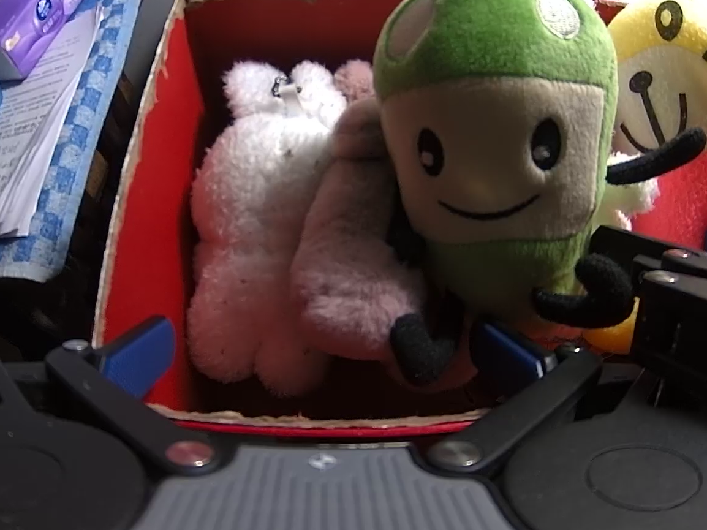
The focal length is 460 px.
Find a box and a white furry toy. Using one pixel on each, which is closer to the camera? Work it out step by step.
Box: at (330, 21), depth ≈ 20.9 cm
White furry toy: at (255, 185), depth ≈ 17.6 cm
Depths: 17.6 < 20.9
Answer: white furry toy
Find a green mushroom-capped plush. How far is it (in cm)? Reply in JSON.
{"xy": [497, 79], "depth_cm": 10.6}
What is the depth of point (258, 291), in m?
0.17
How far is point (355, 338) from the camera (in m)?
0.13
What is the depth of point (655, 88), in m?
0.15
